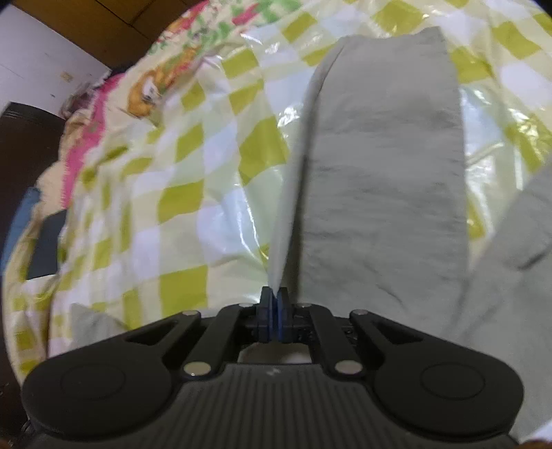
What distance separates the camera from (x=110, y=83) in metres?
0.82

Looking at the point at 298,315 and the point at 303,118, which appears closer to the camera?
the point at 298,315

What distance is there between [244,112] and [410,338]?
0.26 metres

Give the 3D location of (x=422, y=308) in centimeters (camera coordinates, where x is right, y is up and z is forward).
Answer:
(8.5, -4.2, 12.7)

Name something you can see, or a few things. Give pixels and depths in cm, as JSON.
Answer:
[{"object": "glossy yellow-and-white checked sheet", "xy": [192, 192], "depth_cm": 26.3}]

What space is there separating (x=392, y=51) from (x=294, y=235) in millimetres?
209

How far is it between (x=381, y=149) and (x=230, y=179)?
13.7 centimetres

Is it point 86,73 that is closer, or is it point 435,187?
point 435,187

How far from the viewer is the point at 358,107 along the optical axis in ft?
0.59

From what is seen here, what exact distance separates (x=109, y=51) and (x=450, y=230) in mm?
2376

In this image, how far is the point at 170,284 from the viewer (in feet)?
0.74

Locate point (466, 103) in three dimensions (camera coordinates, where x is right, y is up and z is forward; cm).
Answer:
(14.8, 10.2, 13.8)

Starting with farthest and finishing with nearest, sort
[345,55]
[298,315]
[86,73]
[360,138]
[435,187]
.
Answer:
[86,73], [345,55], [360,138], [435,187], [298,315]

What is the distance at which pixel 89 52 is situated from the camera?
50.02 inches

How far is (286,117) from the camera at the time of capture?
0.22m

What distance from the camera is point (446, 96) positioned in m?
0.15

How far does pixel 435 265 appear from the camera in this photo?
0.13m

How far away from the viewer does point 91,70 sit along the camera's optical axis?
1299 mm
